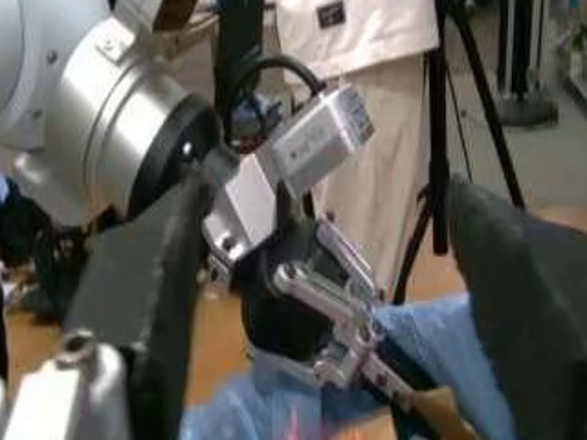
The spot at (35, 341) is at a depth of 223.2 cm.
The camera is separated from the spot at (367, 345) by 29.2 cm.
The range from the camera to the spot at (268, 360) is 29.3 cm.
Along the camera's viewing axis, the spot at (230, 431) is 28.3 cm out.
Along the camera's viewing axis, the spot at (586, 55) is 374.3 cm out.
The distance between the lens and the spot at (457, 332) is 31.1 cm.
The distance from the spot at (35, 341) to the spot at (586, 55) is 336.3 cm.
